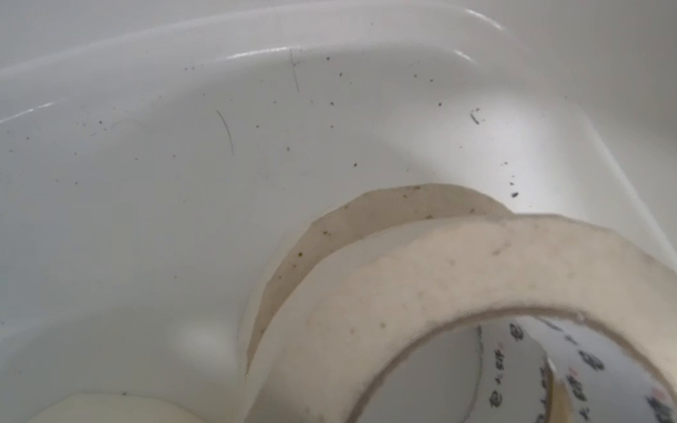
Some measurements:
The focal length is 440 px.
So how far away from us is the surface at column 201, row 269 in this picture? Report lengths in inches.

6.1 inches

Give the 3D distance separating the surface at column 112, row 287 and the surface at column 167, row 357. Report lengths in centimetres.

3.1 centimetres

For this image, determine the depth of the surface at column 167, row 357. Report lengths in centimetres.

14.9 centimetres

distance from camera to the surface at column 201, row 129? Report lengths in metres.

0.158 metres

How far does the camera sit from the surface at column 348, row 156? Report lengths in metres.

0.172 metres

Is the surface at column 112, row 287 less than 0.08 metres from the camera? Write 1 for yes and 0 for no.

0

